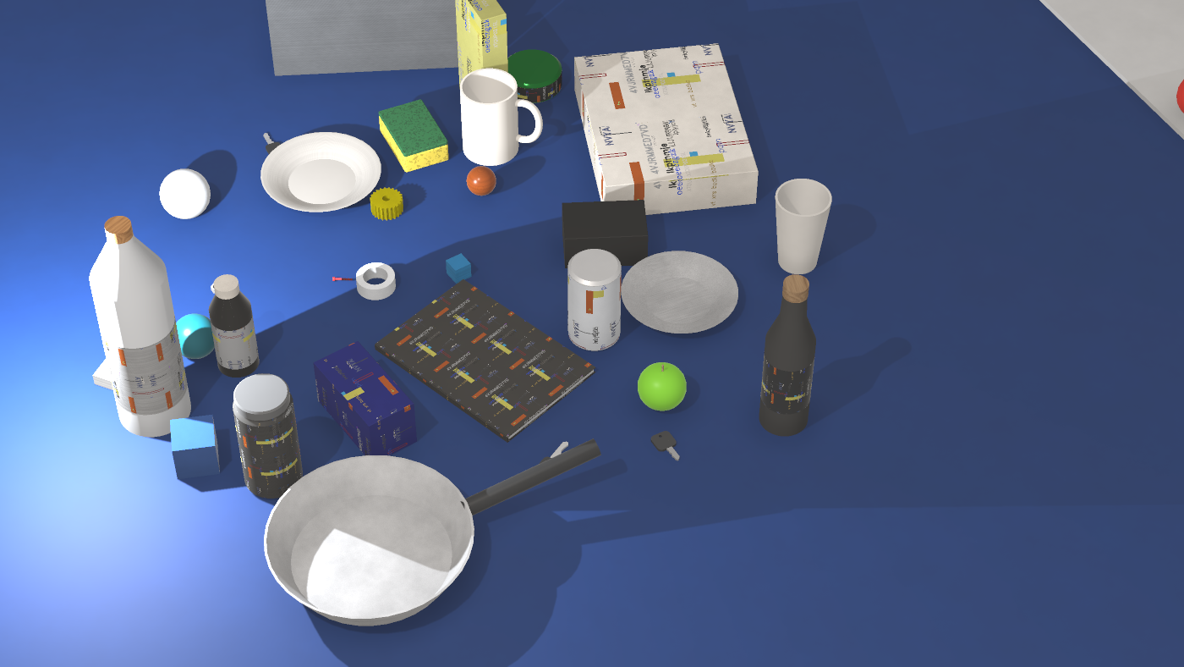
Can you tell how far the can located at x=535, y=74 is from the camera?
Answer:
Around 3.16 m
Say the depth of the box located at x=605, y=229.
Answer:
Around 2.92 m
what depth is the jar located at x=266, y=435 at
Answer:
Around 2.58 m
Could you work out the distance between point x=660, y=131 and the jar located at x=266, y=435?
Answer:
Around 0.76 m
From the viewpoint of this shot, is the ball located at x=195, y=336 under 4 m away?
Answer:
Yes
